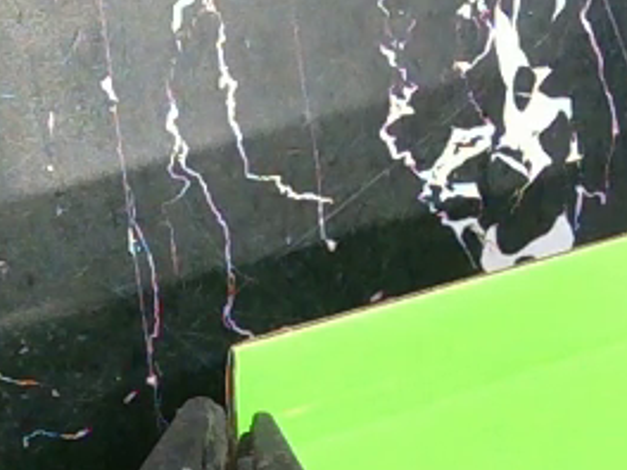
deeper object, the spot at pixel (416, 314) vs the spot at pixel (511, 229): spot at pixel (511, 229)
the spot at pixel (274, 46) depth value (centimetres): 20.5
distance camera to the spot at pixel (552, 399) (centimetres): 19.3
range the spot at pixel (416, 314) to the spot at pixel (188, 22) (centimetres): 7.2
